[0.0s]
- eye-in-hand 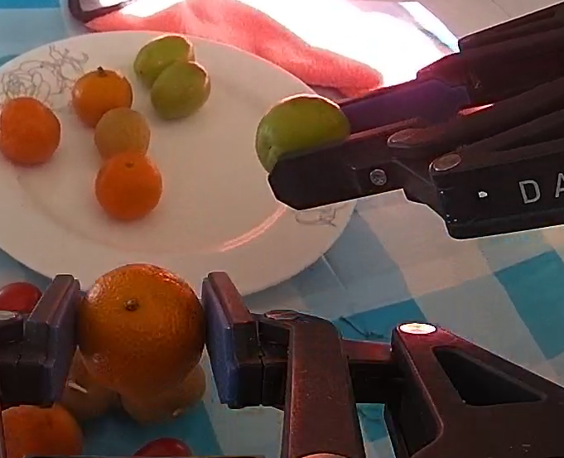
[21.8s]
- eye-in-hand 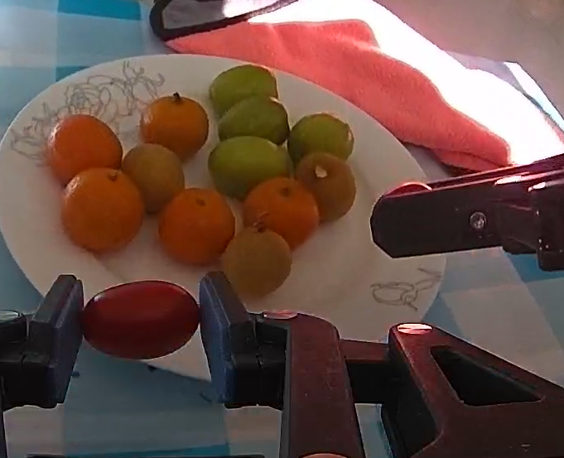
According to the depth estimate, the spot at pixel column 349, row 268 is 264 millimetres from the camera.
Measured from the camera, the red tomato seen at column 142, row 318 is 138 millimetres away.
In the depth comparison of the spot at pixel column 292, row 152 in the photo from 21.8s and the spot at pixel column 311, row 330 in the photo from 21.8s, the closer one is the spot at pixel column 311, row 330 in the photo from 21.8s.
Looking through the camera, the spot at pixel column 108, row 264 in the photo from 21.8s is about 230 millimetres away.
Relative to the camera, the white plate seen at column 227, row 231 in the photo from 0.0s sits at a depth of 280 millimetres.
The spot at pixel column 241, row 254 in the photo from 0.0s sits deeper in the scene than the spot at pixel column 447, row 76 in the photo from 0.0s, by 65 millimetres.
